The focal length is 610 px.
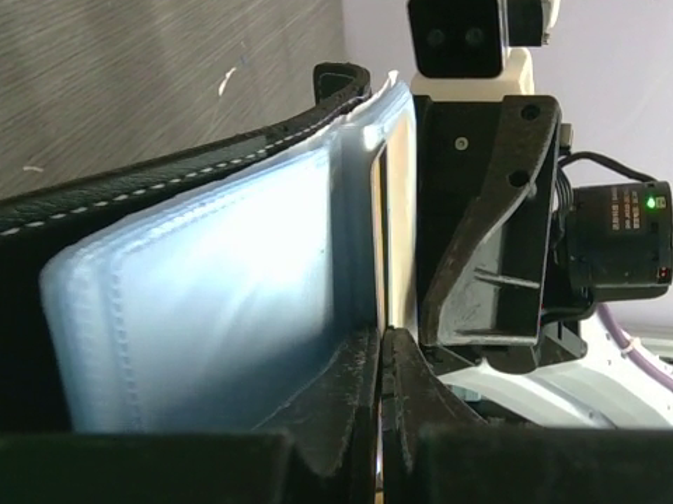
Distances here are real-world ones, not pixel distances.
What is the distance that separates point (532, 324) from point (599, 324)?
0.683ft

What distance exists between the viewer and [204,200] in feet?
0.35

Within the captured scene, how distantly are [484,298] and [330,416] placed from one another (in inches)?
5.86

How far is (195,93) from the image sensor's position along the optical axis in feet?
1.12

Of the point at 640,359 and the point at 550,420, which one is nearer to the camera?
the point at 640,359

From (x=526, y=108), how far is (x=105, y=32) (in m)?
0.18

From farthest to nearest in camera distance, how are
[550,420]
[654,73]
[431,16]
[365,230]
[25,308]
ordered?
[654,73] > [550,420] > [431,16] > [365,230] > [25,308]

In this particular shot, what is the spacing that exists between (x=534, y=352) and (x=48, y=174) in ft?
0.94

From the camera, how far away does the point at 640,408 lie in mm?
439

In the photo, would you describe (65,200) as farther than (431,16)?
No

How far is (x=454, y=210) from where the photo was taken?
252mm

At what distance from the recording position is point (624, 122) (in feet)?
2.07

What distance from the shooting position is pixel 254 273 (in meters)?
0.12

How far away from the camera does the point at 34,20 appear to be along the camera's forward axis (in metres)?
0.23

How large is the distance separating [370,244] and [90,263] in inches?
2.87

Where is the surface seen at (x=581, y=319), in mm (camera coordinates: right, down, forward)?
(152, 42, 362)

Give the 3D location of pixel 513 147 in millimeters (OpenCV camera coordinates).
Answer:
(69, -40, 231)

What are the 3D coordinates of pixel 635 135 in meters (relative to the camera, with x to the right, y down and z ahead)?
(0.327, -0.128, 0.636)

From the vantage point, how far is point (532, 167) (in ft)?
0.74

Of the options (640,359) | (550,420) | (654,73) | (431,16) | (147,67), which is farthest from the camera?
(654,73)

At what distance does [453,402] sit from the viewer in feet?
0.30

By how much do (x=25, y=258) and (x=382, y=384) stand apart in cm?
5.8

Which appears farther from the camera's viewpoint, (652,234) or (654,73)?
(654,73)
